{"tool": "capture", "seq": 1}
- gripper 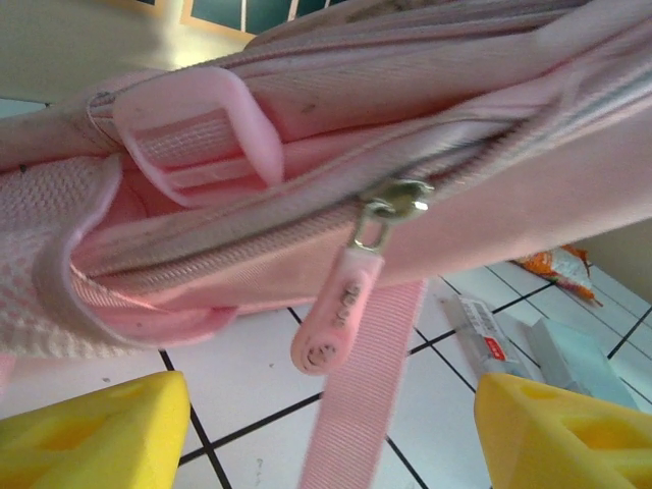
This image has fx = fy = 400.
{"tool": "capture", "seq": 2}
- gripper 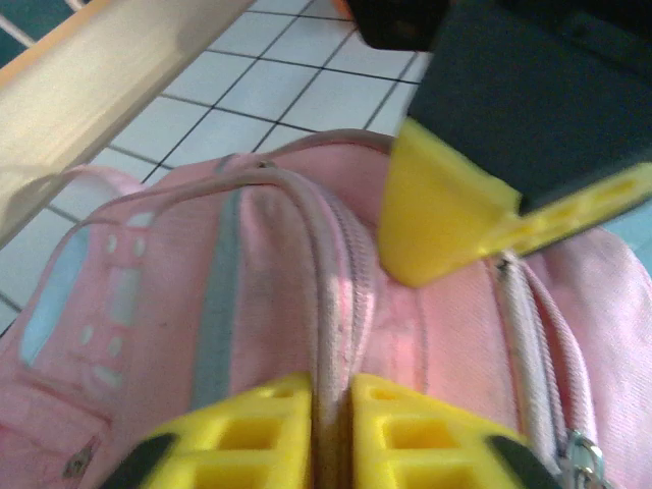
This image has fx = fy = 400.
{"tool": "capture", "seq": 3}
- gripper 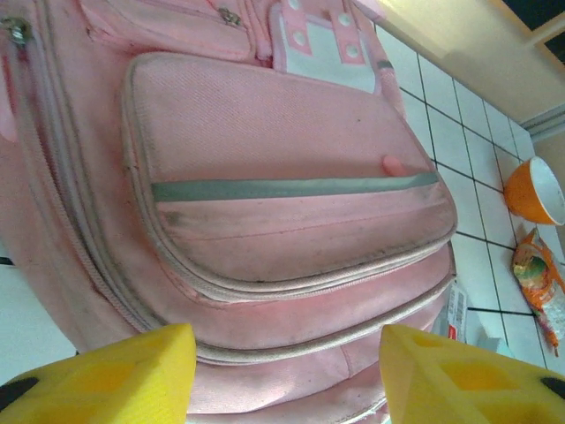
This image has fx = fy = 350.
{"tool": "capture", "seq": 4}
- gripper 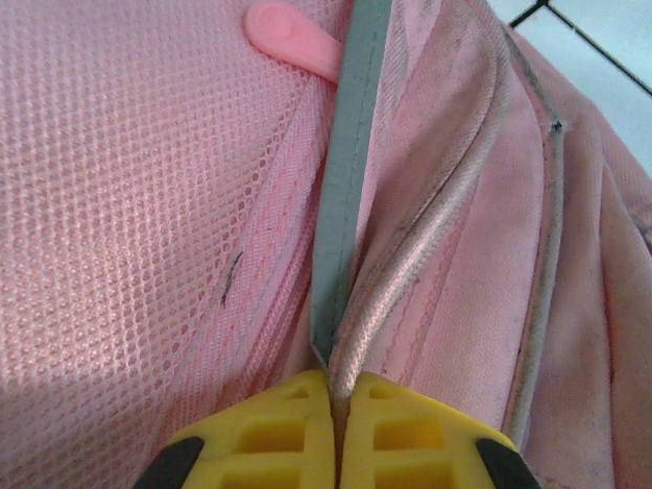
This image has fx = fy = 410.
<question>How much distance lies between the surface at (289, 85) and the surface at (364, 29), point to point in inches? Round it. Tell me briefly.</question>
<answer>Roughly 1 in in a straight line.</answer>
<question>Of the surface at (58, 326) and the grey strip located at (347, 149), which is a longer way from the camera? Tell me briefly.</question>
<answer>The grey strip located at (347, 149), it's more distant.</answer>
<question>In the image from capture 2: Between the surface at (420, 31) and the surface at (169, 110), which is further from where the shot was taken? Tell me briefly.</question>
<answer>The surface at (169, 110) is further.</answer>
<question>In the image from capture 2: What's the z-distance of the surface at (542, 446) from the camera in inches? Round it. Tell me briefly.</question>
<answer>It's roughly 4 in from the lens.</answer>
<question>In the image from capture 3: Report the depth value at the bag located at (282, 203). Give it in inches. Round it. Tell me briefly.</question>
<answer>I'd estimate 7 in.</answer>
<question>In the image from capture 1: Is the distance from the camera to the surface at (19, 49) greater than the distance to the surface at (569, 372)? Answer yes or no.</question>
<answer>yes</answer>
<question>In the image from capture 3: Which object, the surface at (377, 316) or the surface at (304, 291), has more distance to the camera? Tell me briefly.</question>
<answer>The surface at (377, 316), I'd say.</answer>
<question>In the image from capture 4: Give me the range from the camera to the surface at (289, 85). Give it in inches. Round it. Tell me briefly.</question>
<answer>The depth is 4 in.</answer>
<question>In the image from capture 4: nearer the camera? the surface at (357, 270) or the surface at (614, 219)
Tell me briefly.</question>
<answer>It looks like the surface at (357, 270) is nearer.</answer>
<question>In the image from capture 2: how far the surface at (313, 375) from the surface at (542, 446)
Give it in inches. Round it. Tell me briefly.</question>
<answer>Roughly 2 in.</answer>
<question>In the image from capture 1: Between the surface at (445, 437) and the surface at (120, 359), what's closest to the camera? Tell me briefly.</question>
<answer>Looks like the surface at (120, 359).</answer>
